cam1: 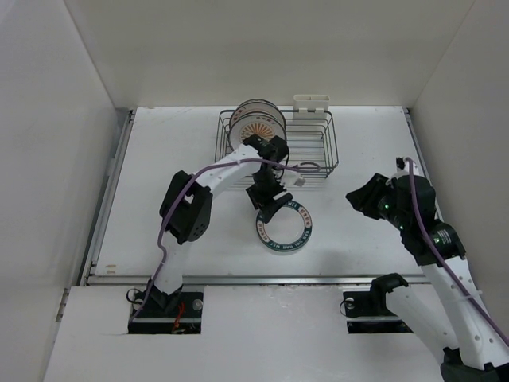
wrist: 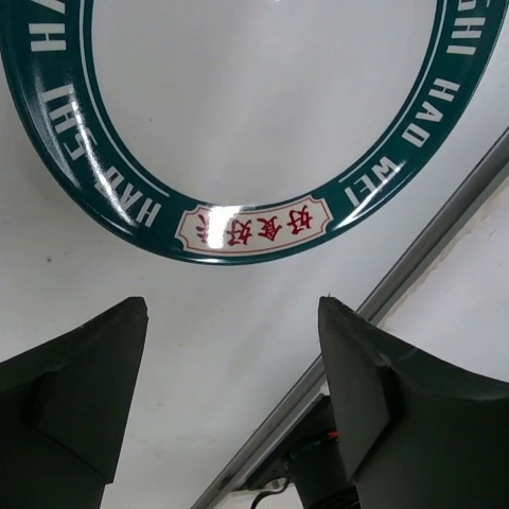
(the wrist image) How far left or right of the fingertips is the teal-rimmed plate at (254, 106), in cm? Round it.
Right by 1 cm

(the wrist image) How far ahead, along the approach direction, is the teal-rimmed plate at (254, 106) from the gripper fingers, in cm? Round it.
Around 8 cm

